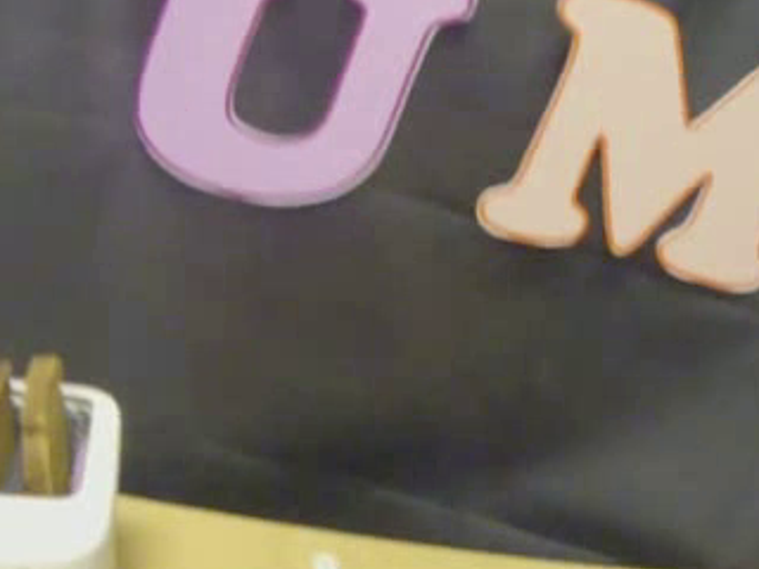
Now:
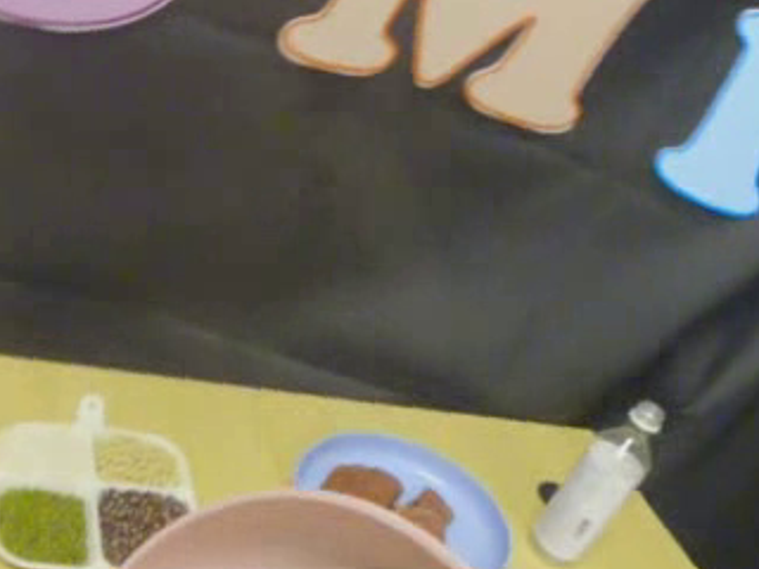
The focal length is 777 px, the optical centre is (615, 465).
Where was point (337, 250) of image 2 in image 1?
[556, 415]
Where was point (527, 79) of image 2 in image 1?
[714, 238]
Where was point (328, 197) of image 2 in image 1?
[542, 365]
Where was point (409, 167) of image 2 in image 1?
[611, 333]
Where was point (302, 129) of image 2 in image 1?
[505, 300]
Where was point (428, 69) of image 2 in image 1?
[620, 236]
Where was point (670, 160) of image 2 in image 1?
out of view
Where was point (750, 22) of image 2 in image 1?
out of view
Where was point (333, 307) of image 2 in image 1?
[556, 470]
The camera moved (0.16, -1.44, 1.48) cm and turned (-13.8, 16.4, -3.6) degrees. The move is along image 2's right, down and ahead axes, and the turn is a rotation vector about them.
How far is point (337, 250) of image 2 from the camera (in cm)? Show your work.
Same point in image 1: (556, 415)
Lens distortion: too large to triangulate
Estimated depth ≈ 80.4 cm
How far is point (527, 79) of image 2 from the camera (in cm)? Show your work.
Same point in image 1: (714, 238)
Lens distortion: too large to triangulate
Estimated depth ≈ 75.4 cm
